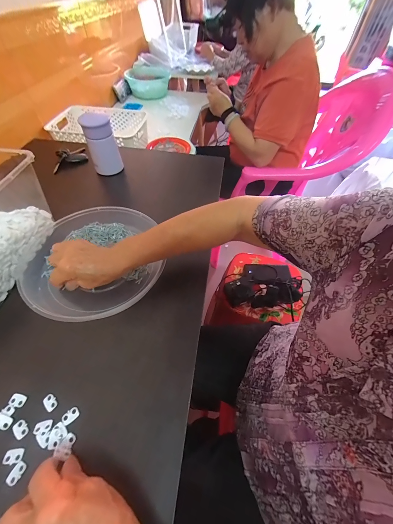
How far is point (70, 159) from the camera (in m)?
0.593
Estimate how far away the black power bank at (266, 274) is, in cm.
72.2
